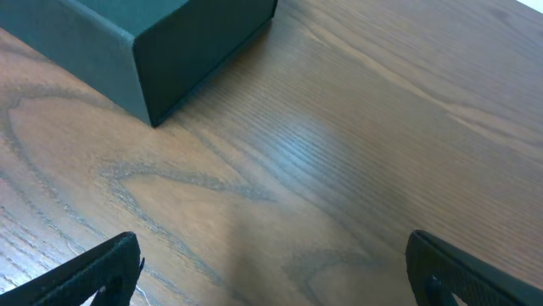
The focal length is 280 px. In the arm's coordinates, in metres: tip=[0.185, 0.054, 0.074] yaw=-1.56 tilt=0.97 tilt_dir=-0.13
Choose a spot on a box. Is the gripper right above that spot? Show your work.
Box: at (142, 48)
Spot straight below the gripper: (241, 278)
Error right in the picture ≈ -0.067 m
Error up in the picture ≈ 0.103 m
Picture right, in the arm's axes = (cos(yaw), sin(yaw)) = (cos(-1.56), sin(-1.56)) = (0.011, -1.000)
Picture up, in the arm's axes = (-sin(yaw), cos(yaw)) = (1.000, 0.011)
Move = error right · picture right + error up · picture up = -0.067 · (0.011, -1.000) + 0.103 · (1.000, 0.011) = (0.102, 0.068) m
Target = tip + move = (0.185, 0.054) + (0.102, 0.068) = (0.287, 0.122) m
Distance to move = √(0.102² + 0.068²) = 0.123 m
Lined up (within 0.02 m)? 0.123 ≥ 0.02, so no
